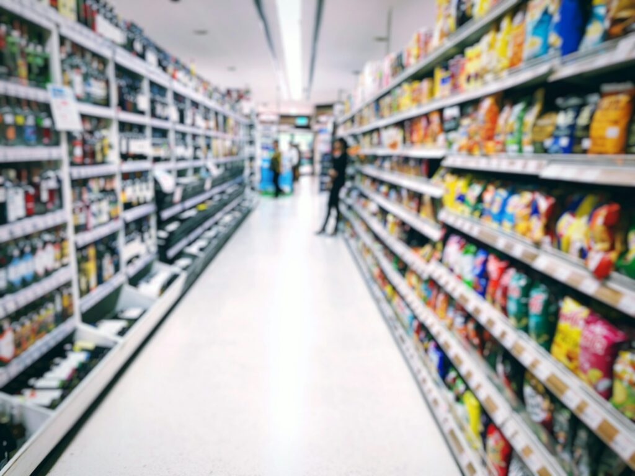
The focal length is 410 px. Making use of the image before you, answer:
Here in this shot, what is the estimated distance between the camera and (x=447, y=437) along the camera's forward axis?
83.1 inches

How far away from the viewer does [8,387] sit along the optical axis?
2.12 meters

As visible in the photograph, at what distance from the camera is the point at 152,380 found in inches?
104

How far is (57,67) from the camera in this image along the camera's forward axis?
232 cm

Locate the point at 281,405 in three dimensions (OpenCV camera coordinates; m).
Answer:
(-0.21, 0.99, 2.45)

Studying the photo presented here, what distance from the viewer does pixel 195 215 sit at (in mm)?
5137

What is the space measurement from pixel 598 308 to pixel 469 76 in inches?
54.4

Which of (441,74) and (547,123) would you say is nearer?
(547,123)

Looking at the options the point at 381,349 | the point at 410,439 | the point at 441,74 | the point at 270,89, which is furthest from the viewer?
the point at 270,89

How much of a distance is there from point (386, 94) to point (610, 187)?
11.1 ft

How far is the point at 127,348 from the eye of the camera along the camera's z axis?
271 centimetres

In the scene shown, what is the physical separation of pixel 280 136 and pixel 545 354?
23.7 m

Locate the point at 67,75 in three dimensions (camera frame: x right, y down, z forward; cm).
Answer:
(-151, -98, 250)

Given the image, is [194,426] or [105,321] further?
[105,321]

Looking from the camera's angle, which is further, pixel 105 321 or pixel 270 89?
pixel 270 89

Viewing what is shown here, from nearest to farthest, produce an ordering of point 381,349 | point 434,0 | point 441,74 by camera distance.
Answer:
point 441,74 < point 381,349 < point 434,0

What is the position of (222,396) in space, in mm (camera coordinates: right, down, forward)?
(-572, 959, 2508)

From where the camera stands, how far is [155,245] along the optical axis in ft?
13.5

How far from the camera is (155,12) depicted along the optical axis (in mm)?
6793

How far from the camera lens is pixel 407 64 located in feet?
11.4

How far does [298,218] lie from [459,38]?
7.22 metres

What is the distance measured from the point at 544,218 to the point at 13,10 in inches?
96.8

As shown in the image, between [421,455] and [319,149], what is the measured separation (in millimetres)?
14704
